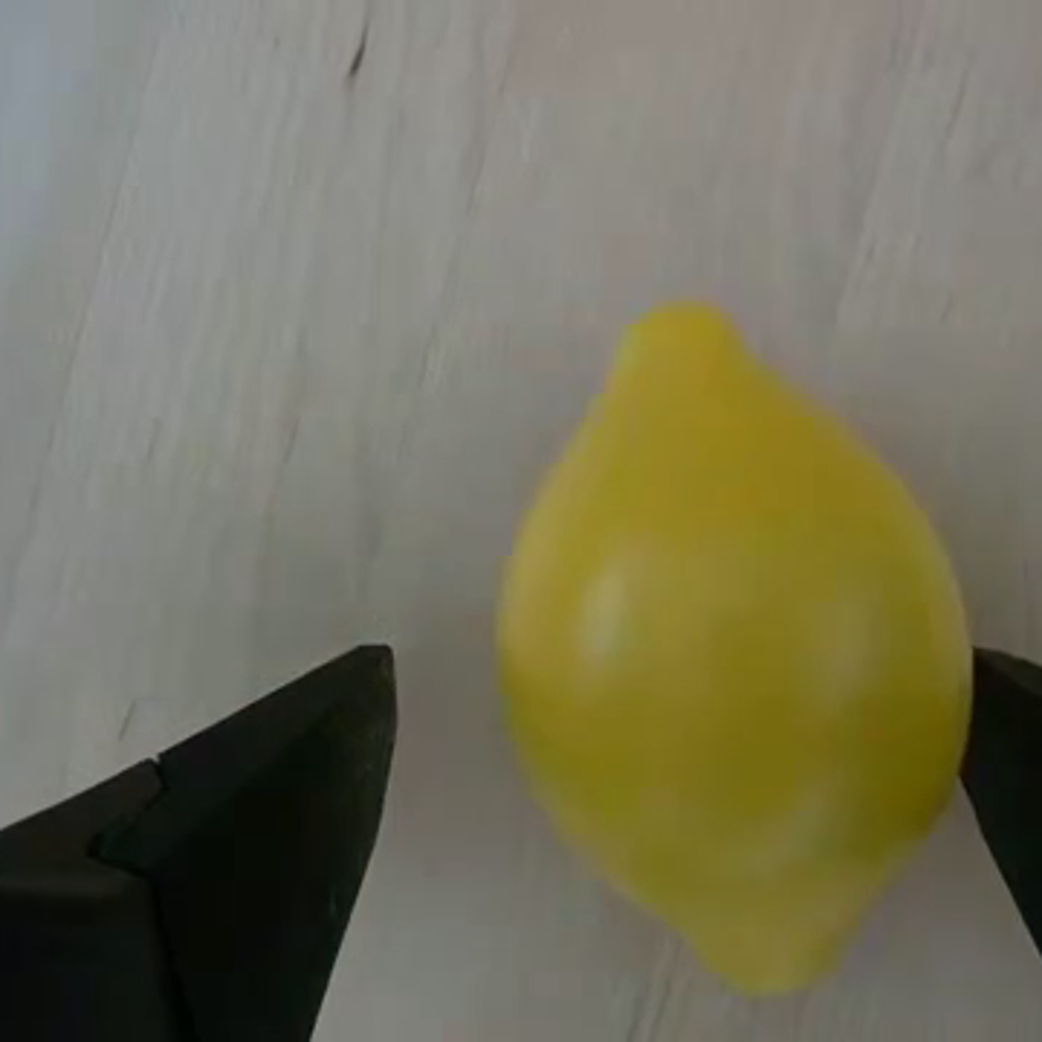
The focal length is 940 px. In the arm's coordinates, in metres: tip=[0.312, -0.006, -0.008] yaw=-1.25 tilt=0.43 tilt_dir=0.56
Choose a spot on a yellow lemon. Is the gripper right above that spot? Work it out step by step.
Yellow lemon: pixel (733, 652)
Spot straight below the gripper: (653, 693)
Offset right in the image ≈ 0.008 m
Offset up in the image ≈ 0.007 m
Image right, in the arm's axes = (cos(yaw), sin(yaw)) = (cos(-1.25), sin(-1.25)) = (0.315, -0.949)
Image up, in the arm's axes = (-sin(yaw), cos(yaw)) = (0.949, 0.315)
Move = offset right · image right + offset up · image up = 0.008 · (0.315, -0.949) + 0.007 · (0.949, 0.315) = (0.009, -0.005) m
Target = tip + move = (0.312, -0.006) + (0.009, -0.005) = (0.321, -0.011) m
Length of the move = √(0.009² + (-0.005)²) = 0.010 m
Lined up (within 0.02 m)? 0.010 < 0.02, so yes
